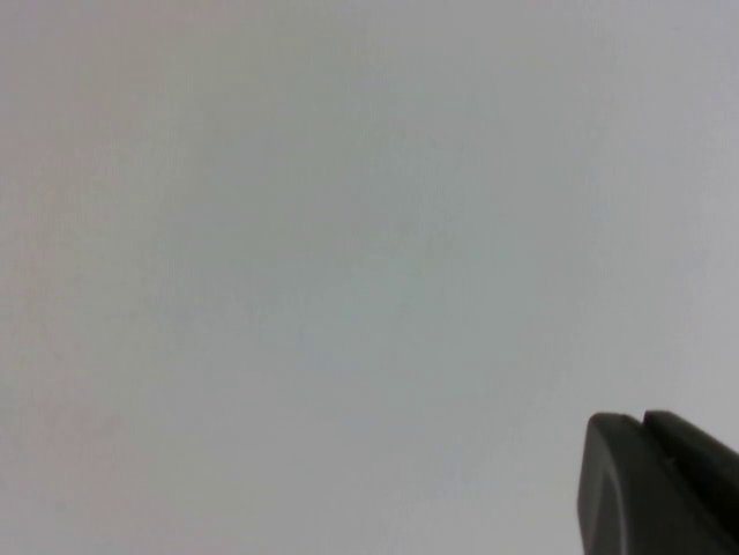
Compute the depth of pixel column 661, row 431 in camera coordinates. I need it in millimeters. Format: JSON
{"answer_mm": 103}
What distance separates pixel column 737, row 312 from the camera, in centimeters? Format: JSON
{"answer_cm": 42.4}
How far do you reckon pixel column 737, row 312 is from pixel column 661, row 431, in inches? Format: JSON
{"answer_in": 14.5}
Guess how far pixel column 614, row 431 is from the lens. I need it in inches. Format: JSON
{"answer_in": 4.0}
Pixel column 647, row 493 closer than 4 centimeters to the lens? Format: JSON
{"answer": false}
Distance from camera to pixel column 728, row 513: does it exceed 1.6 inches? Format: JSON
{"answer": true}
